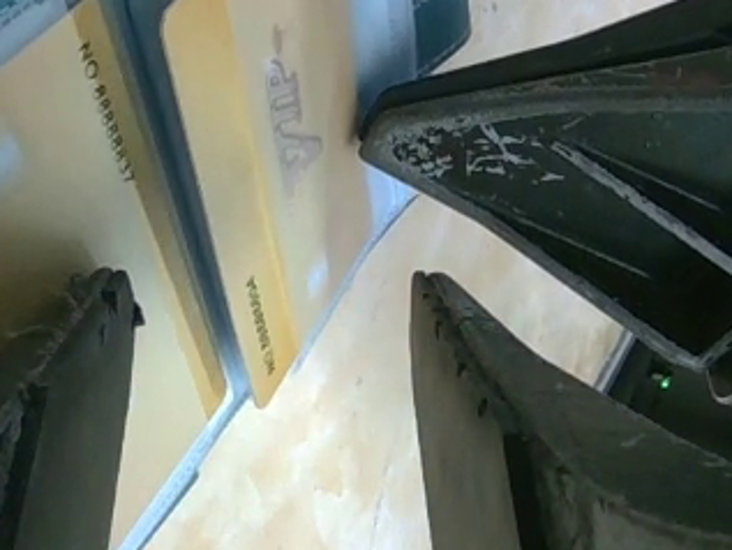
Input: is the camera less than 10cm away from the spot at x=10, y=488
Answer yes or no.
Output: yes
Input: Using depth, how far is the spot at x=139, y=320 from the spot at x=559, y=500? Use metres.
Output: About 0.098m apart.
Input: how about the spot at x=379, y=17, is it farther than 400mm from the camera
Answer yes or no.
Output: no
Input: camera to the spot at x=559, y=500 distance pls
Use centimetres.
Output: 7.6cm.
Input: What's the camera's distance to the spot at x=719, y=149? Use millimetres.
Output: Close to 186mm.
